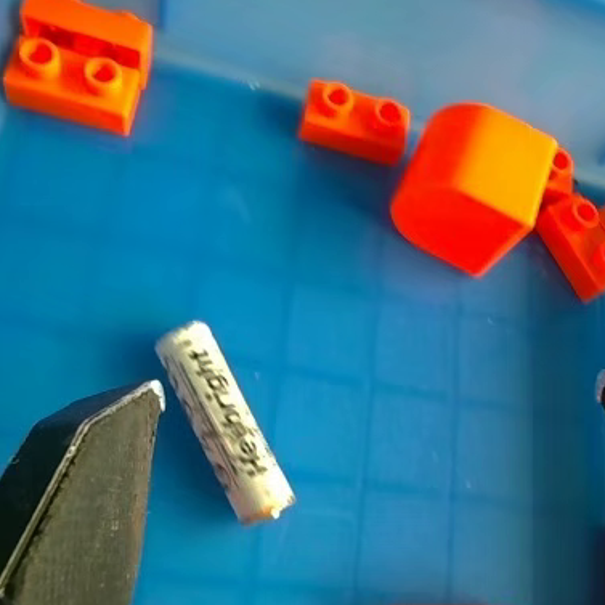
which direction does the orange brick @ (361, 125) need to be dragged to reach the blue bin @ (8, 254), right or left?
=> left
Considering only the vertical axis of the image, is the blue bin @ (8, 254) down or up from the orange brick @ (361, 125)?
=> down
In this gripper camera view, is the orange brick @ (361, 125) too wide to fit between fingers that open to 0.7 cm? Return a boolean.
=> true
